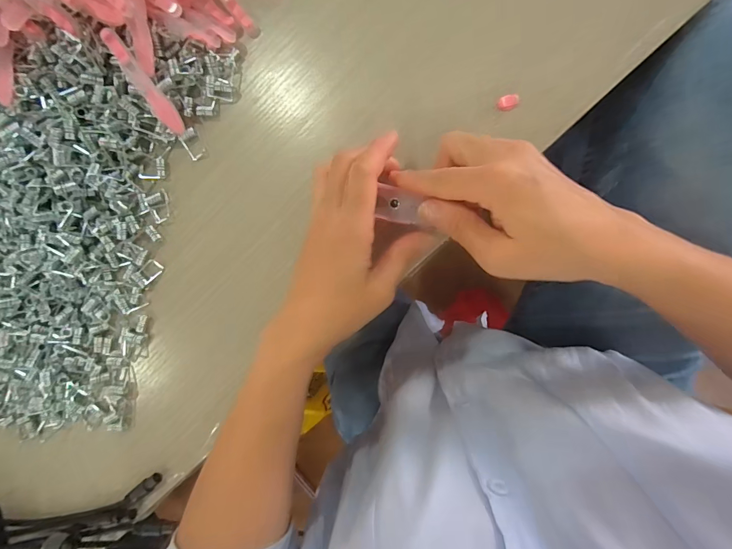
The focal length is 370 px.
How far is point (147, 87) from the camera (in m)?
0.27
